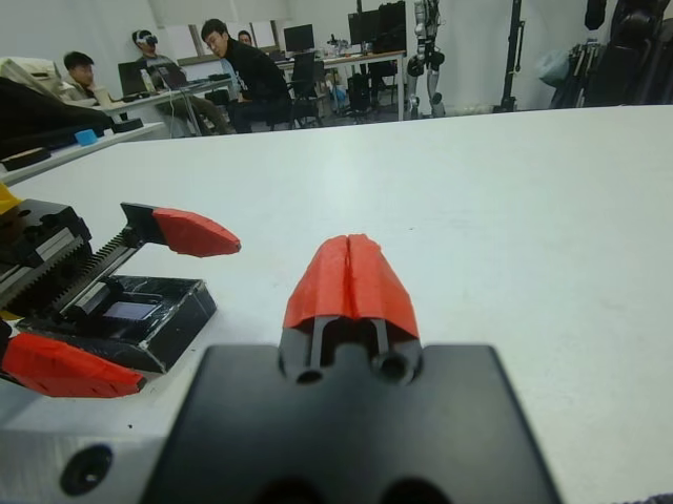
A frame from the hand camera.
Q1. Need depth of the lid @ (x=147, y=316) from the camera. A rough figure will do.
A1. 18 cm

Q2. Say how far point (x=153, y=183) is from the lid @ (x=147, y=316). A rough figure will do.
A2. 39 cm

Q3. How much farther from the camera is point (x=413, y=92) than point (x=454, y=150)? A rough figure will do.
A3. 252 cm

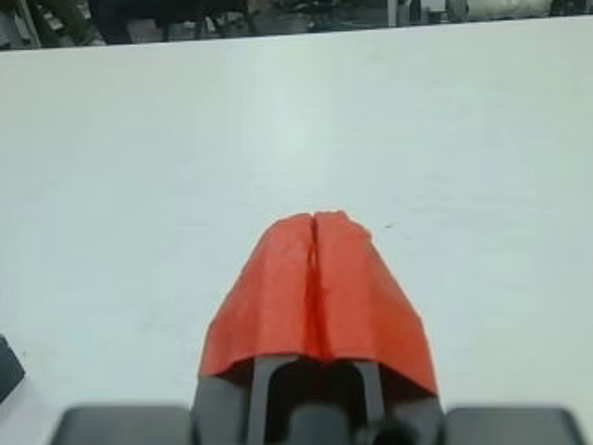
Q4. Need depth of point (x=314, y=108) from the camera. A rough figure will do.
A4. 47 cm

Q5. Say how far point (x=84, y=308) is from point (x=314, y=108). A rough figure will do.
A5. 28 cm

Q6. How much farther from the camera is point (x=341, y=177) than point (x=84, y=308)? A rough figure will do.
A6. 9 cm

